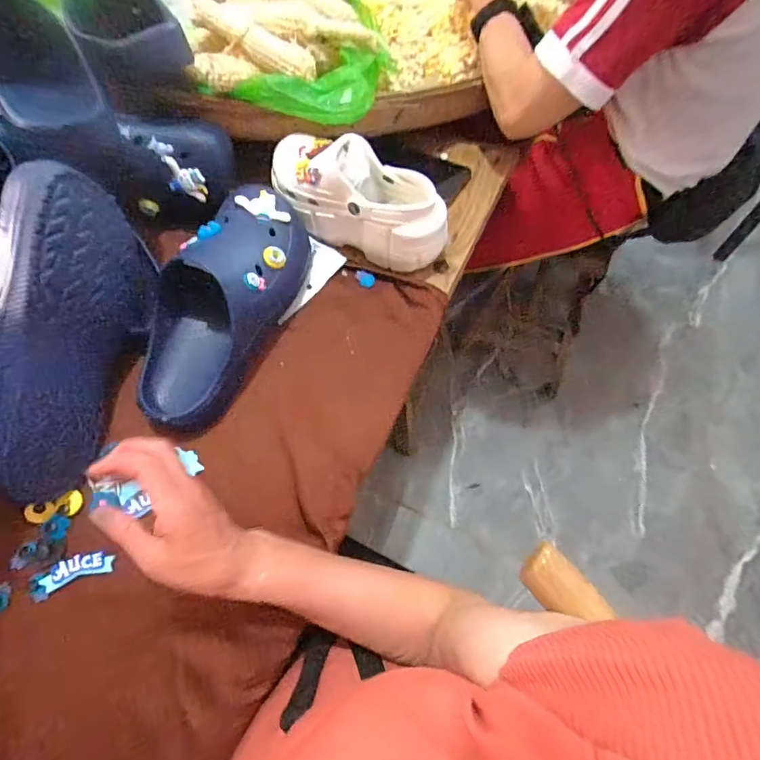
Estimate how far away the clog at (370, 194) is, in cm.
54.0
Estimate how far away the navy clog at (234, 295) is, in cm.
49.0
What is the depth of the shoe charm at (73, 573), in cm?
41.9
